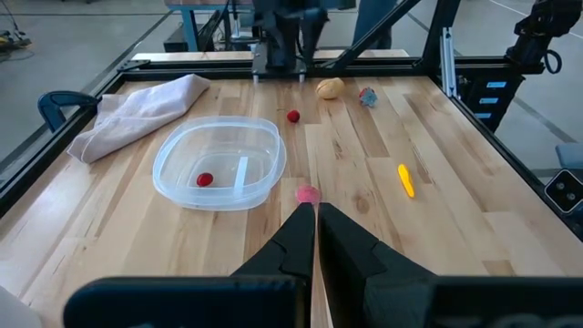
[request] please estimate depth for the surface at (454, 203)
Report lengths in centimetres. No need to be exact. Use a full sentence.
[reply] The surface at (454, 203) sits 40 centimetres from the camera.
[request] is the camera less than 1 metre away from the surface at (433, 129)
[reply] yes
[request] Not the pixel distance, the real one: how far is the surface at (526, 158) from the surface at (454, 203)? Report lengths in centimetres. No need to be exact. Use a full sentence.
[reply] The Euclidean distance from the surface at (526, 158) to the surface at (454, 203) measures 200 centimetres.
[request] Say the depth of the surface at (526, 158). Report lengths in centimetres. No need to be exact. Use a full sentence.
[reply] The surface at (526, 158) sits 191 centimetres from the camera.
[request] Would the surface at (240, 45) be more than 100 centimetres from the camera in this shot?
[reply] yes
